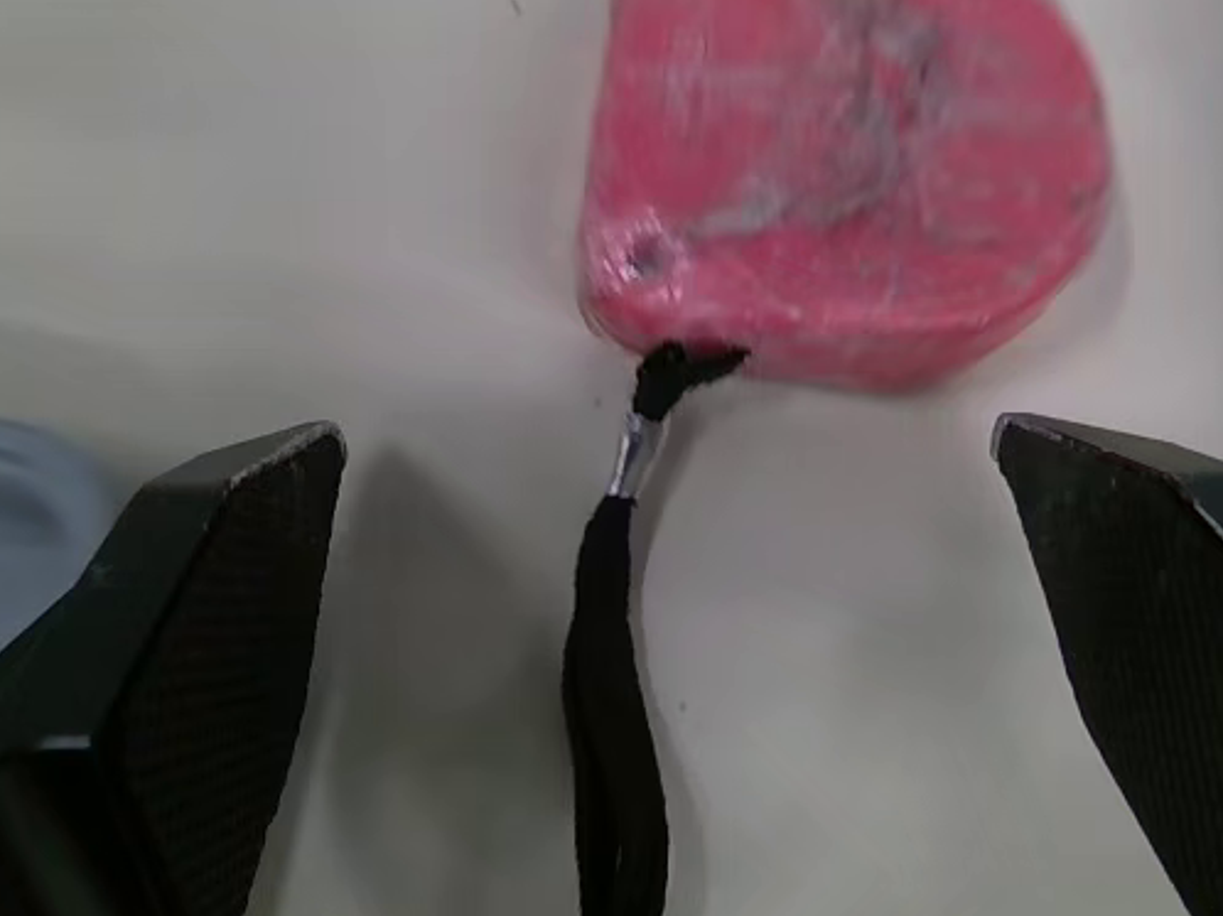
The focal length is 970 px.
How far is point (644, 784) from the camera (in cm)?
9.3
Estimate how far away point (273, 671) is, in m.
0.079
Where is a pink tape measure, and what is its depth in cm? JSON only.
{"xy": [843, 151], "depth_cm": 10.5}
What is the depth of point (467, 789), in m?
0.093
